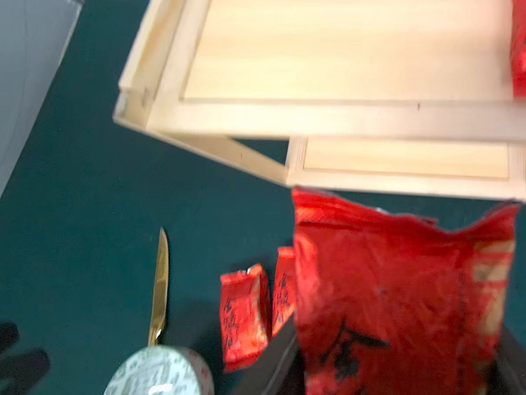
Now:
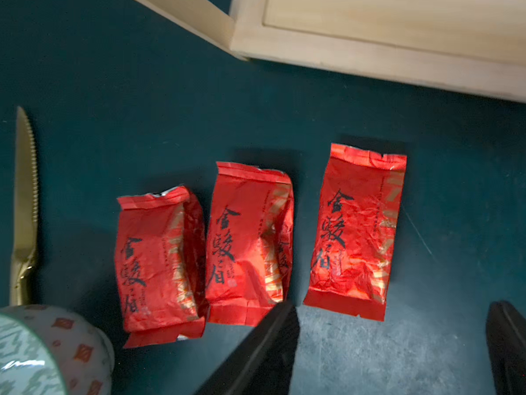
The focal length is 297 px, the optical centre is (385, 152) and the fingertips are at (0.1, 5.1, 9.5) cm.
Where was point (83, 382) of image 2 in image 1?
[205, 389]
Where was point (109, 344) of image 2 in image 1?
[210, 375]
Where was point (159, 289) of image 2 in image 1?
[246, 329]
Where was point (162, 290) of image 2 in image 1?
[248, 329]
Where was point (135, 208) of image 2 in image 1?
[230, 282]
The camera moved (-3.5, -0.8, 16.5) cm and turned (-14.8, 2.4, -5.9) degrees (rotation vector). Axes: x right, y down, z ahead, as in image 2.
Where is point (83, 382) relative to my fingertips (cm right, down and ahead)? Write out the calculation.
Same point in image 1: (205, 389)
Lens distortion: small
With the camera's turn undone = (205, 389) rotated by (14.8, -2.4, 5.9) degrees = (198, 270)
Parallax in x = 198 - 83 = 115 px
Pixels from centre = 198 - 385 = -187 px
Depth = (focal length × move right - pixels from centre × move ahead) / parallax = (297 × (-3.5) - (-187) × 16.5) / 115 = (-1039.5 - (-3085.5)) / 115 = 2046 / 115 = 17.8 cm
Right of the camera ≈ -18.2 cm
Down from the camera ≈ 12.9 cm
From the fingertips = (right, down, depth) - fingertips = (-18.2, 12.9, 17.8) - (0.1, 5.1, 9.5) = (-18.3, 7.8, 8.3) cm
Between the fingers? no
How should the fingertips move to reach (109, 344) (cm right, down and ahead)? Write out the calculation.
Same point in image 1: (210, 375)
Lens distortion: small
With the camera's turn undone = (210, 375) rotated by (14.8, -2.4, 5.9) degrees = (202, 260)
Parallax in x = 202 - 109 = 93 px
Pixels from centre = 202 - 385 = -183 px
Depth = (focal length × move right - pixels from centre × move ahead) / parallax = (297 × (-3.5) - (-183) × 16.5) / 93 = (-1039.5 - (-3019.5)) / 93 = 1980 / 93 = 21.3 cm
Right of the camera ≈ -19.9 cm
Down from the camera ≈ 12.8 cm
From the fingertips = (right, down, depth) - fingertips = (-19.9, 12.8, 21.3) - (0.1, 5.1, 9.5) = (-20.0, 7.7, 11.8) cm
Between the fingers? no
